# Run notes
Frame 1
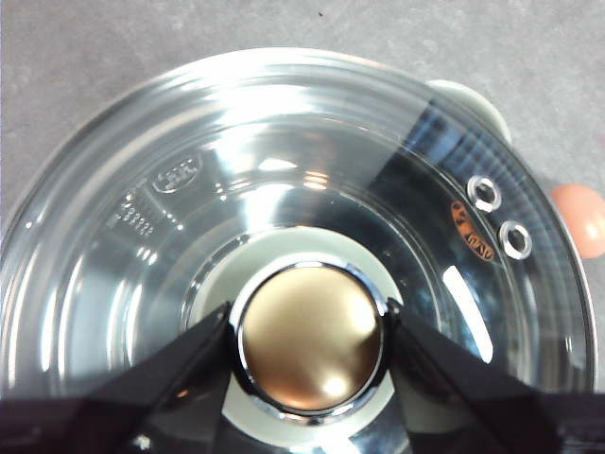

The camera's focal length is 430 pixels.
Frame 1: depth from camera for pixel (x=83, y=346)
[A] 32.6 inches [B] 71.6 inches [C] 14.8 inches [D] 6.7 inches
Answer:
D
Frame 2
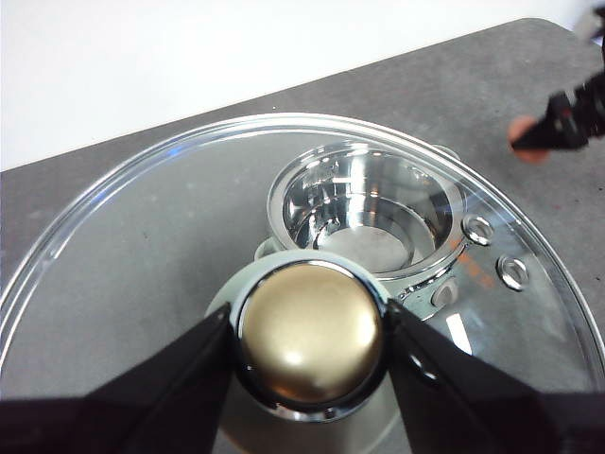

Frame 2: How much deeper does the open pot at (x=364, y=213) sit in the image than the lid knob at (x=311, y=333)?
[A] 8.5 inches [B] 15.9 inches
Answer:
B
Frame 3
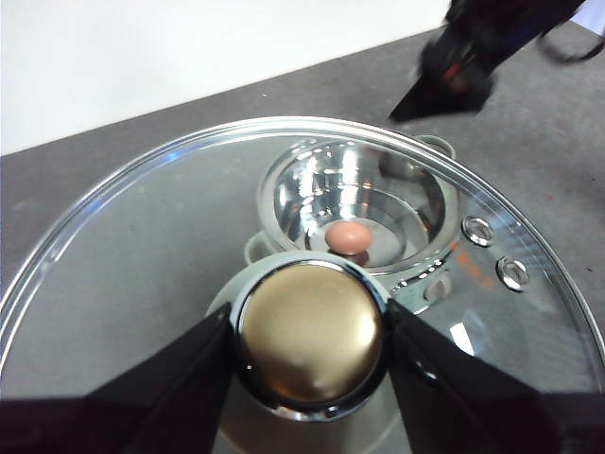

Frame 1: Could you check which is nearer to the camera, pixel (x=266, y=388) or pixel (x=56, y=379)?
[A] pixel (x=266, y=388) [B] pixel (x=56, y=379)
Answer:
A
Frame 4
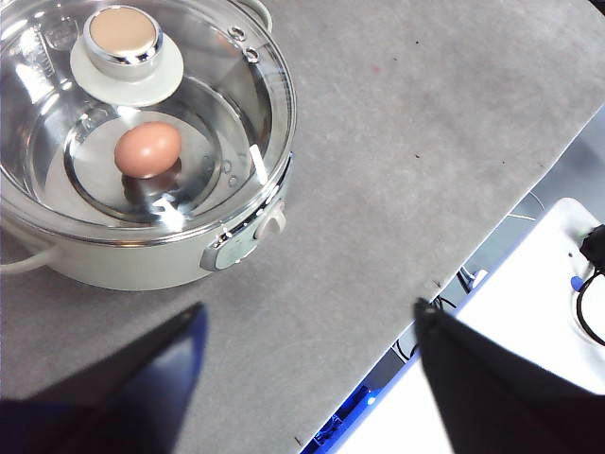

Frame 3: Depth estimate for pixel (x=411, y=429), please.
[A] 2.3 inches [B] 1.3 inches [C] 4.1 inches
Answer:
C
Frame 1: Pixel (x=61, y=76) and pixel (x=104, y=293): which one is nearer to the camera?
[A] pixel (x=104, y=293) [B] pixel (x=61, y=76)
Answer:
A
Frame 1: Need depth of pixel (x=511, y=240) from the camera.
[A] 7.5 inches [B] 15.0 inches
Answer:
A
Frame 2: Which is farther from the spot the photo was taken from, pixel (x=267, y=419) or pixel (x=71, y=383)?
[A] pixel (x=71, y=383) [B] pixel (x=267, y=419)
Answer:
A
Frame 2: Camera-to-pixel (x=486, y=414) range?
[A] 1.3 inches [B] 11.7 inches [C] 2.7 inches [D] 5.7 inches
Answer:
C
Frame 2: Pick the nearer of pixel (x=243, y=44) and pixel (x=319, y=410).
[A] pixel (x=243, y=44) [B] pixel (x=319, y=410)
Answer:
B
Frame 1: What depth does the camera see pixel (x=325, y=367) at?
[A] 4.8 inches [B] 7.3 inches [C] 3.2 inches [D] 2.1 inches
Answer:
A
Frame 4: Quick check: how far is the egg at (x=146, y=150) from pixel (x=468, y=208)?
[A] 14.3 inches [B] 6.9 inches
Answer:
A
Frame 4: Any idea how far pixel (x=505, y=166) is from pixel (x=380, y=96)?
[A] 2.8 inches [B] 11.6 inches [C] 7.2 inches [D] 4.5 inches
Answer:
C
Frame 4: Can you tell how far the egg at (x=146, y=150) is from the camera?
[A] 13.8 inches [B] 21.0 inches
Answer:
A
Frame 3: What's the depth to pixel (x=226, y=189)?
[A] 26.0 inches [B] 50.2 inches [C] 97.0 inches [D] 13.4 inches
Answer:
A
